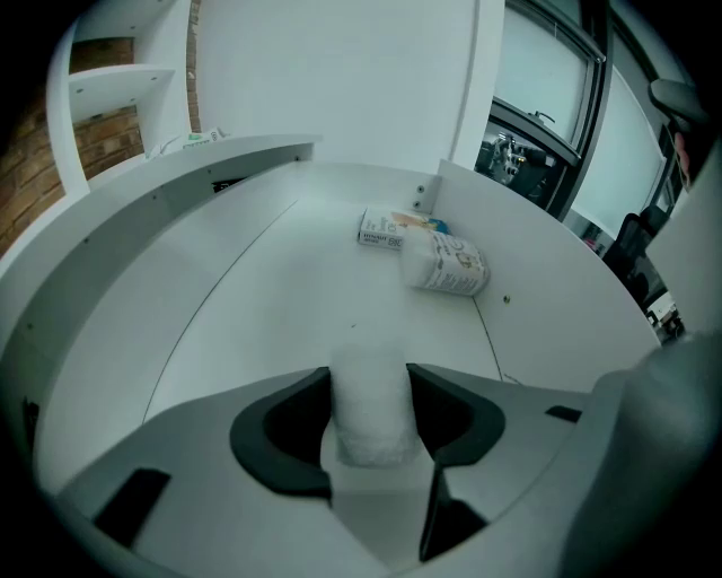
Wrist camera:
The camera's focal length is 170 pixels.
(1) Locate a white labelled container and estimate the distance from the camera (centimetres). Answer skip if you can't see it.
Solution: (448, 263), 14.7 centimeters
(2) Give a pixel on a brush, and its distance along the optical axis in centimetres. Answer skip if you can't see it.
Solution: skip
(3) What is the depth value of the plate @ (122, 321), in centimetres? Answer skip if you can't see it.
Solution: skip
